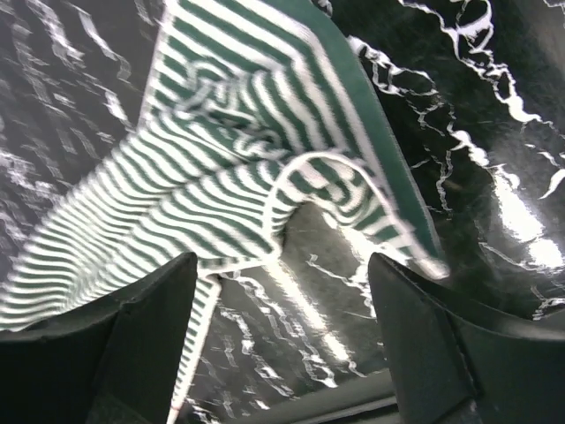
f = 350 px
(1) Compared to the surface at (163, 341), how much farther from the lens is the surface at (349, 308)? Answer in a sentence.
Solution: The surface at (349, 308) is 196 mm farther back.
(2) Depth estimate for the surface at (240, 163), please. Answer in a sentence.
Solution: The surface at (240, 163) sits about 276 mm away.
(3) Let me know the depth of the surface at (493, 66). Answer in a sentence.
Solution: Its depth is about 205 mm.
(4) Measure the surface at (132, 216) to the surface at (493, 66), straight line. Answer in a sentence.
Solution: The distance is about 333 mm.
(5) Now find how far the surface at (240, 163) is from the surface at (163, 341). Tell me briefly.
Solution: Just about 185 mm.
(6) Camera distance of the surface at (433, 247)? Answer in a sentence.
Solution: I'd say 255 mm.
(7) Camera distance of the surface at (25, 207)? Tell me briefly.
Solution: Depth: 486 mm.
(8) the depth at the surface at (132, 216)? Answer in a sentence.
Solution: The camera is 356 mm from the surface at (132, 216).
